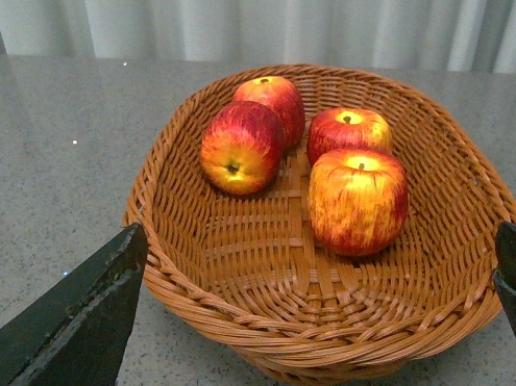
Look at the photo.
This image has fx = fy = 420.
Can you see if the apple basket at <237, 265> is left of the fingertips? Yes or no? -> yes
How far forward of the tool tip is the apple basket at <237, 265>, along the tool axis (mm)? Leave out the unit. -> 121
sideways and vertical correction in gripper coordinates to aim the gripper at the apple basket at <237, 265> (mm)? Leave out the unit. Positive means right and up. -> (-35, -140)
